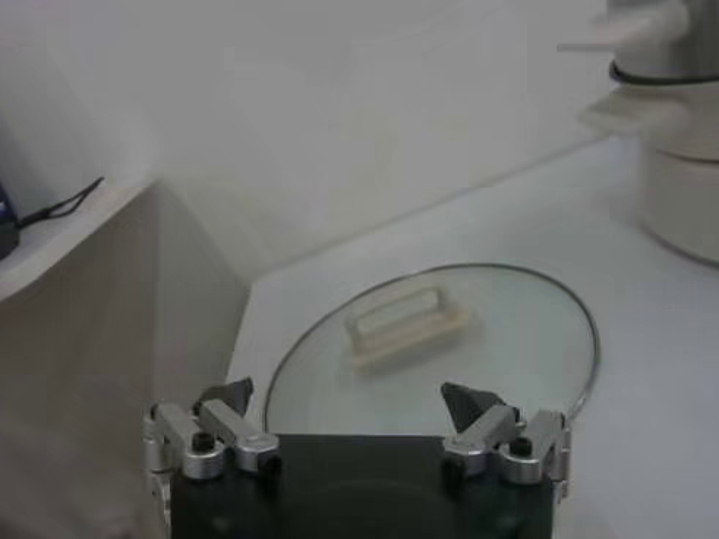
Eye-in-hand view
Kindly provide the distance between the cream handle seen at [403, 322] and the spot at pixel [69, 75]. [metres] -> Around 0.527 metres, point to point.
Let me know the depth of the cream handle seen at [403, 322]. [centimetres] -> The cream handle seen at [403, 322] sits about 40.8 centimetres away.
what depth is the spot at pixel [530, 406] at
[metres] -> Somewhere near 0.331 metres.
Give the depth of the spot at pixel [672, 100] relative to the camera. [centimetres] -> Roughly 33.0 centimetres.
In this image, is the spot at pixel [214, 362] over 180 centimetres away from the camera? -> no
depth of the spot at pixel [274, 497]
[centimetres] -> Around 13.1 centimetres.
